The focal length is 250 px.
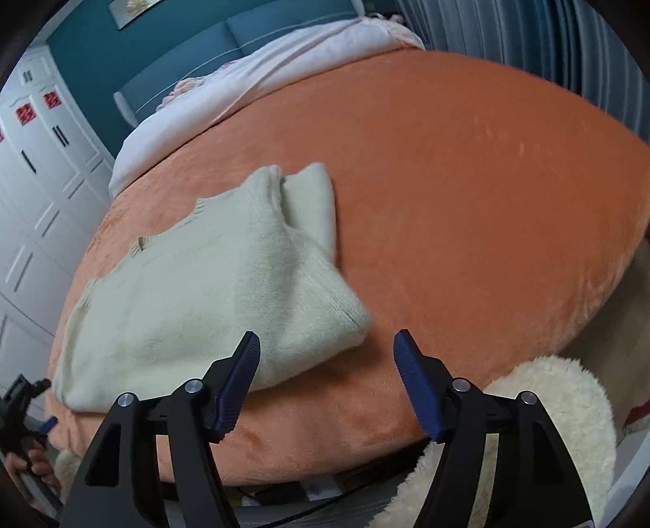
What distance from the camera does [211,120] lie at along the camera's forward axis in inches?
27.79

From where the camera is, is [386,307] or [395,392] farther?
[386,307]

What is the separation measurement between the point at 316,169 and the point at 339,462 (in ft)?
0.76

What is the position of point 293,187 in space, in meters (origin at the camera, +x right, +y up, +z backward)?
(-0.031, 0.080, -0.219)

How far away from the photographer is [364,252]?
0.17 m

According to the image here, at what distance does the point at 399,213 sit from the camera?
177 millimetres

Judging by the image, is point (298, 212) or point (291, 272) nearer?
point (291, 272)

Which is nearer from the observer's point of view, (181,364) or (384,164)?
(181,364)

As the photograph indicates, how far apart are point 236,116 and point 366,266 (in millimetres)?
742

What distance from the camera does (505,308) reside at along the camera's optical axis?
0.367ft

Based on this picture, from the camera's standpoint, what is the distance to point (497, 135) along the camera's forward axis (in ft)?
0.69

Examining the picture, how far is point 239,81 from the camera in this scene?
0.67 metres

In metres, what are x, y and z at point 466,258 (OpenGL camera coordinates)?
(0.085, 0.010, -0.138)

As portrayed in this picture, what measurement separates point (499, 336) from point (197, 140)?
84.8 centimetres

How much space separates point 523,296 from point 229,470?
0.641 feet

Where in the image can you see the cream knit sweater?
(211, 284)

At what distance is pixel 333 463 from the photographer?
0.324ft

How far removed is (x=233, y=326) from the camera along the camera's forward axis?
13.8 centimetres

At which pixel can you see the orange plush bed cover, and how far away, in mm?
[466, 211], 159 mm

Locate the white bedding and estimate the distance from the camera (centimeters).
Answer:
[252, 77], 67.3 centimeters

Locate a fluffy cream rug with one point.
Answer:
(579, 421)
